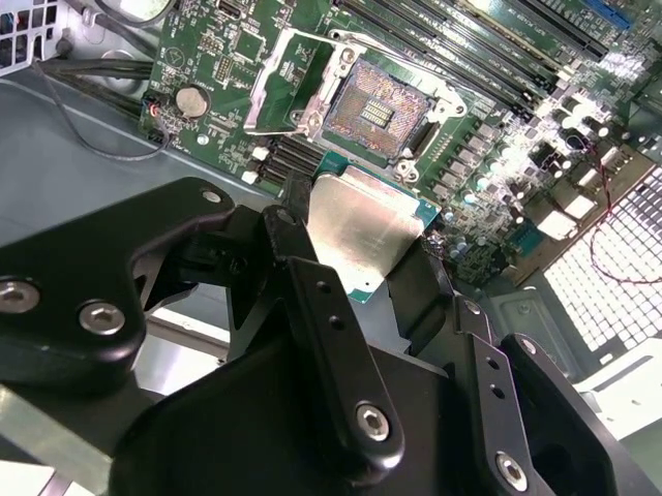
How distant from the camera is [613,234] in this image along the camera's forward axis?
264 mm

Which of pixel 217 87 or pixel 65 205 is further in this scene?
pixel 217 87

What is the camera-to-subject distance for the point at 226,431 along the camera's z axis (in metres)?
0.061

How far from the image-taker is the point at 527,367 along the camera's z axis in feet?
0.349

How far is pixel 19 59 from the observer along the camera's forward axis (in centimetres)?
23.6

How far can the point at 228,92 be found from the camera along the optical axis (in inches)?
10.68

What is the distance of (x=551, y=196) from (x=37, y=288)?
0.318 meters

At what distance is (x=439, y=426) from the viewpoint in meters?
0.080

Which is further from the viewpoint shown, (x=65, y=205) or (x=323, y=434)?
(x=65, y=205)

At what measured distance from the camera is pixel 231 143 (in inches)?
11.49

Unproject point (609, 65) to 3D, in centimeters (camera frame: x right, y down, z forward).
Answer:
(17.5, -11.3, 25.3)

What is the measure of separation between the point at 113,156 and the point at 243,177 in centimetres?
8.2

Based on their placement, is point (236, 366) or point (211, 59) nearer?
point (236, 366)

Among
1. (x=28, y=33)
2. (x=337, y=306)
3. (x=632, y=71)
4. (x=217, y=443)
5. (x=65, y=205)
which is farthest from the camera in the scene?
(x=632, y=71)

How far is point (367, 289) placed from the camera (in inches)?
6.23

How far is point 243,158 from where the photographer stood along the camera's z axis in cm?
29.8

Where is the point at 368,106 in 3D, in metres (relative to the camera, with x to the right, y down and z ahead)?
(0.026, -0.092, 0.271)

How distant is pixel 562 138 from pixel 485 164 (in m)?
0.053

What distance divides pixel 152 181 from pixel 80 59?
0.098m

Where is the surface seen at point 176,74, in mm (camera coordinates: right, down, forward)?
(-100, -112, 265)

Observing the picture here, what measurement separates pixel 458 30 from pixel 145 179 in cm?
21.3

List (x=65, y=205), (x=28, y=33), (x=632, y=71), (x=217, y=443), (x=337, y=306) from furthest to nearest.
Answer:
(x=632, y=71) → (x=28, y=33) → (x=65, y=205) → (x=337, y=306) → (x=217, y=443)

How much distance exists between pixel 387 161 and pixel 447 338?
0.203 meters
